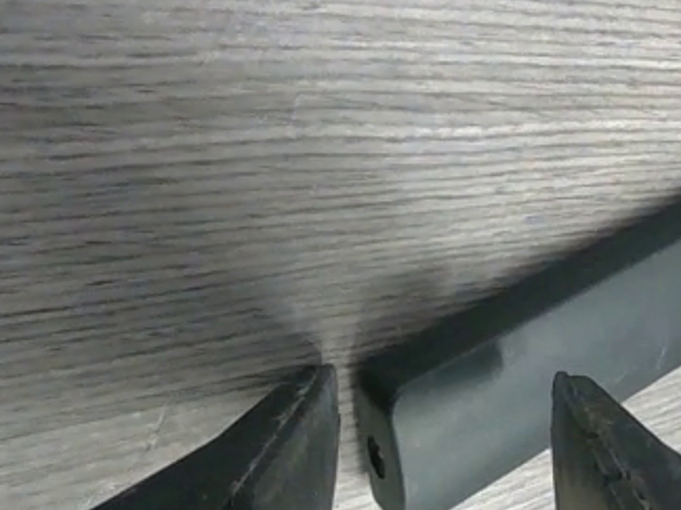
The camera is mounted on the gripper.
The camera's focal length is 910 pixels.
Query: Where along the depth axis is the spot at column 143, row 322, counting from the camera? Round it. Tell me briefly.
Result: Roughly 13 cm from the viewpoint.
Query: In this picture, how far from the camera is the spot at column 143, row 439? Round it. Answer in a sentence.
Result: It's about 14 cm away.
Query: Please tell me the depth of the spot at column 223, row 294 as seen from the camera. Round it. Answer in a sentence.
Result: It's roughly 13 cm from the lens.
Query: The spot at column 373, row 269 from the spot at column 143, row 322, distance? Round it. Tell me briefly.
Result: Estimated: 4 cm.
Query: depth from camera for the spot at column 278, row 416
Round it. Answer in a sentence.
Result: The depth is 12 cm.
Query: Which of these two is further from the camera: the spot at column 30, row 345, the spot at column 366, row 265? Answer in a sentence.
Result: The spot at column 366, row 265 is the more distant one.
